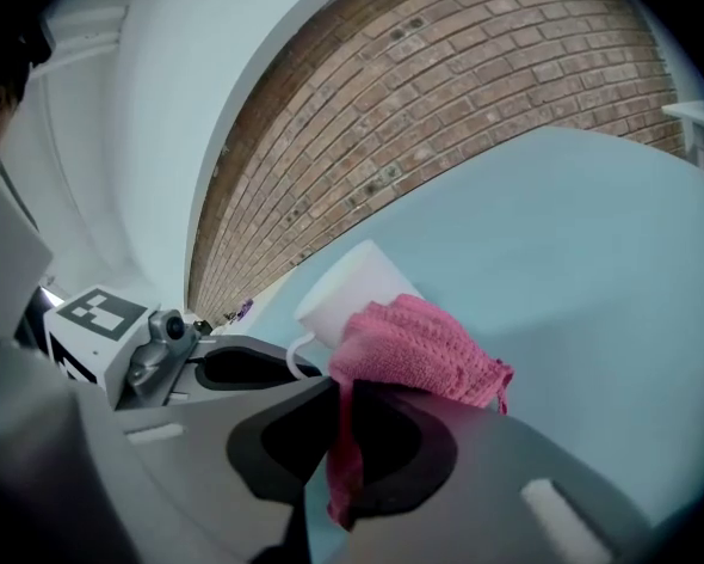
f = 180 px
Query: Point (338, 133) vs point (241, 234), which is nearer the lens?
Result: Point (338, 133).
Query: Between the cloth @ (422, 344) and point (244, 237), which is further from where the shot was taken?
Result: Point (244, 237).
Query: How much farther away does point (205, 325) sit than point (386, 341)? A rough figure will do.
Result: 226 cm.
